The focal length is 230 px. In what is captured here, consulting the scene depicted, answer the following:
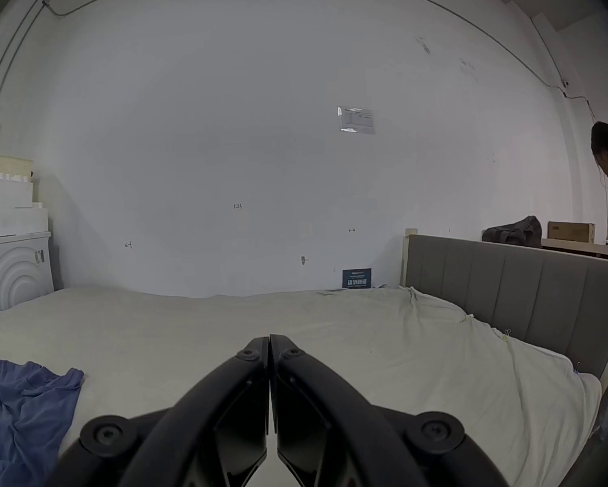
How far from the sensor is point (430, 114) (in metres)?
1.310

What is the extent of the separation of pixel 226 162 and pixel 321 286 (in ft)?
2.739

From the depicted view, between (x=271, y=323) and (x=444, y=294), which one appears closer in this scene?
(x=271, y=323)

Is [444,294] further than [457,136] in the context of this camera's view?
No

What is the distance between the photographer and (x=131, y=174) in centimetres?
100.1

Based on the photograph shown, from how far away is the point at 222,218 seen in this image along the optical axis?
1.128m

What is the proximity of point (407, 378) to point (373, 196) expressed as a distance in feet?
3.283

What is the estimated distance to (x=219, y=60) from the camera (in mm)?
1020

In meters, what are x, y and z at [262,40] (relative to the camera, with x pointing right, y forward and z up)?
(-0.210, 1.051, 1.255)

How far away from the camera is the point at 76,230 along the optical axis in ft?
3.115

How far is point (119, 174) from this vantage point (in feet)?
3.229

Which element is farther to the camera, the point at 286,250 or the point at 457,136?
the point at 457,136

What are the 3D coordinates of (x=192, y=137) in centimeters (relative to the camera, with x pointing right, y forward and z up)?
(-58.3, 105.2, 57.1)

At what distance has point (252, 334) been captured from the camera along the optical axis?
72.2 cm

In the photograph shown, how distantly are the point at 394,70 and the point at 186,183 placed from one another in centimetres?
154.2

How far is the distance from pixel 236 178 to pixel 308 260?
0.571m

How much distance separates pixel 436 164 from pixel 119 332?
6.191 feet

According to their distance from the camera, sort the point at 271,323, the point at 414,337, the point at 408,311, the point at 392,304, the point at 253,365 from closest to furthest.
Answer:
1. the point at 253,365
2. the point at 414,337
3. the point at 271,323
4. the point at 408,311
5. the point at 392,304

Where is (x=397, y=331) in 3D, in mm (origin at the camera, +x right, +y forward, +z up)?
(321, 716, -295)

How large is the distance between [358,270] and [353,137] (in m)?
0.757

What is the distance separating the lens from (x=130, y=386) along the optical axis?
0.364 meters

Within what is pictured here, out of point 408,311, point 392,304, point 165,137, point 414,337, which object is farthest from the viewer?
point 165,137

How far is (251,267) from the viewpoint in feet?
3.869
